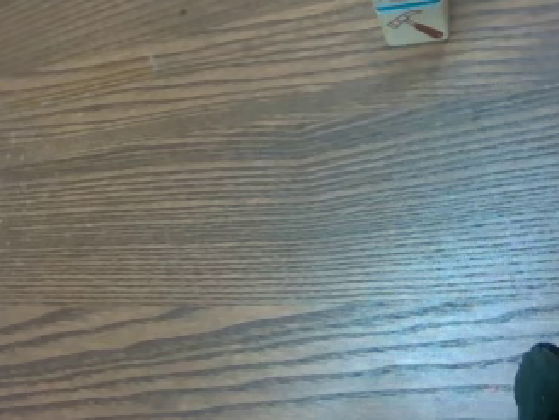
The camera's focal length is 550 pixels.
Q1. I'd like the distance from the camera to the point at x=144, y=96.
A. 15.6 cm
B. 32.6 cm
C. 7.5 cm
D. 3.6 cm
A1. B. 32.6 cm

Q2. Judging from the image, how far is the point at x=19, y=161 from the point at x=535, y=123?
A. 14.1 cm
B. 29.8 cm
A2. B. 29.8 cm

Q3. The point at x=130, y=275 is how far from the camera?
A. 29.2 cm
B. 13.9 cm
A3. A. 29.2 cm

